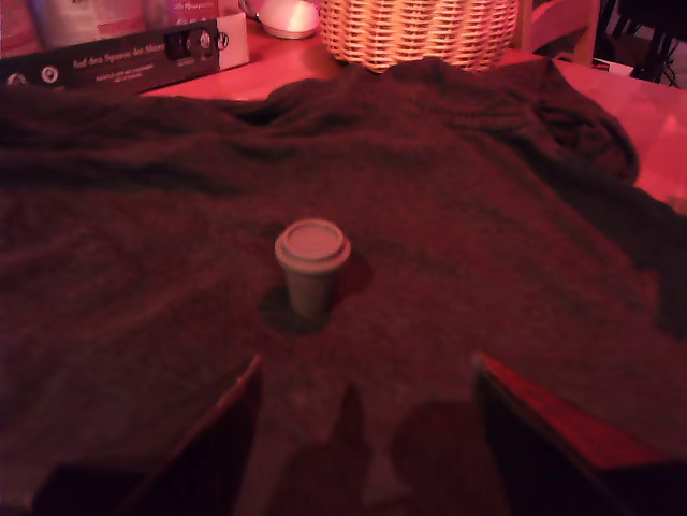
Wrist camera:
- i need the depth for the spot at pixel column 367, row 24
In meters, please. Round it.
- Roughly 0.51 meters
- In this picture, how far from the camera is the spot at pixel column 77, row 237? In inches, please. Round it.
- Roughly 11 inches
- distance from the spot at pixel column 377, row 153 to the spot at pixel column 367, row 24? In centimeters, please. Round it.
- Roughly 25 centimeters
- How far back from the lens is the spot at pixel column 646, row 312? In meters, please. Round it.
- Roughly 0.26 meters
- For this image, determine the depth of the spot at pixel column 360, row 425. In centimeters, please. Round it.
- Roughly 20 centimeters
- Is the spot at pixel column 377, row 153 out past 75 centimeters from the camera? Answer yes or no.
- No
